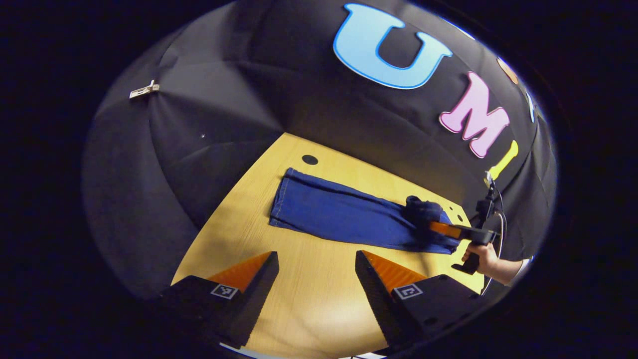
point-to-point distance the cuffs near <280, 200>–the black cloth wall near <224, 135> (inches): 14.5
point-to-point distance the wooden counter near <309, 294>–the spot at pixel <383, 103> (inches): 21.9
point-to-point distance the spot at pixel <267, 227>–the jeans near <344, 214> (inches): 7.4
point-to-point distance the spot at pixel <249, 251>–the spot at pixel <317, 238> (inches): 5.6
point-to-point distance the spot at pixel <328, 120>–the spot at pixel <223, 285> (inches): 21.0
